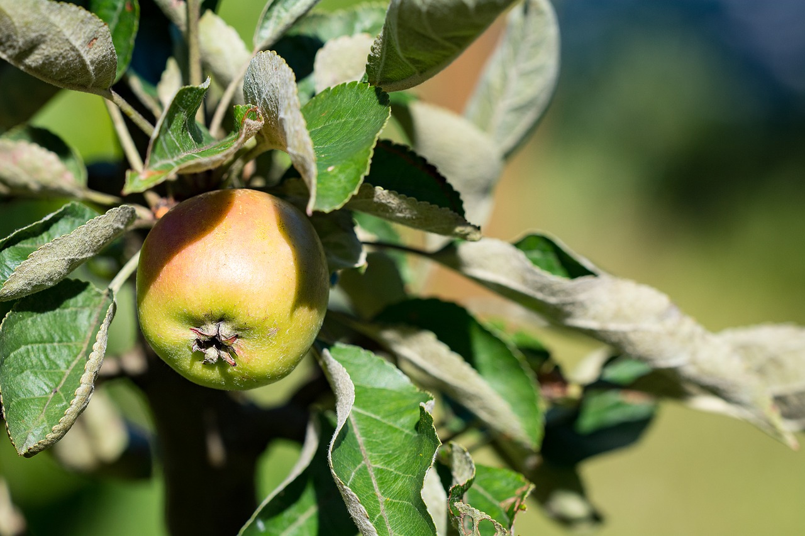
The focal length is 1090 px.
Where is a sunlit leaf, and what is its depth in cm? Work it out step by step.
Location: (627, 328)
Endpoints: (450, 244), (795, 441)
Size in the image = sqrt((795 - 450)^2 + (441 - 244)^2) = 397 px
True size: about 13.4 cm
Depth = focal length * true size / size in the image = 1090 * 13.4 / 397 = 36.8 cm
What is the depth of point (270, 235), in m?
0.291
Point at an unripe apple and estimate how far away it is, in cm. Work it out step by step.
Location: (232, 288)
Endpoints: (216, 388), (248, 190)
Size in the image = sqrt((248 - 216)^2 + (388 - 190)^2) = 201 px
True size: about 5.4 cm
Depth = focal length * true size / size in the image = 1090 * 5.4 / 201 = 29.3 cm
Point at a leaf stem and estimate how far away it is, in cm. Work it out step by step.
Location: (226, 100)
Endpoints: (211, 132), (249, 58)
Size in the image = sqrt((249 - 211)^2 + (132 - 58)^2) = 83 px
True size: about 2.6 cm
Depth = focal length * true size / size in the image = 1090 * 2.6 / 83 = 34.1 cm
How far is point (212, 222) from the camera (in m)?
0.292
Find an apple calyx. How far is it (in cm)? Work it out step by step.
Location: (216, 343)
Endpoints: (191, 327), (236, 364)
Size in the image = sqrt((236 - 191)^2 + (364 - 327)^2) = 58 px
True size: about 1.6 cm
Depth = focal length * true size / size in the image = 1090 * 1.6 / 58 = 30.1 cm
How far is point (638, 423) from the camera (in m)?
0.471
